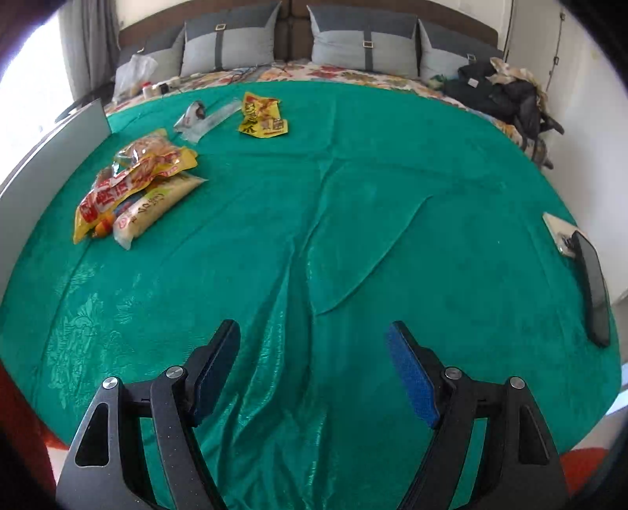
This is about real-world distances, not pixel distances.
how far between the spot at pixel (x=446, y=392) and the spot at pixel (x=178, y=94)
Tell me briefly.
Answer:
Estimated: 76.0 centimetres.
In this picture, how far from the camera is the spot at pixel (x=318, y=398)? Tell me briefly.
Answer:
Around 11.8 centimetres.
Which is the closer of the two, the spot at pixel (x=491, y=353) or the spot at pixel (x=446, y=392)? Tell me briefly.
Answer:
The spot at pixel (x=446, y=392), by the look of it.
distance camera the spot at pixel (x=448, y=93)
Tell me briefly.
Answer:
Approximately 77.6 centimetres.
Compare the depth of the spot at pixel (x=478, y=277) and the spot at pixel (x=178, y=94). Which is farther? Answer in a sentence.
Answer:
The farther one is the spot at pixel (x=178, y=94).
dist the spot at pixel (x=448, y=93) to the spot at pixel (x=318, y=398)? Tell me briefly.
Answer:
About 123.8 centimetres, straight-line.
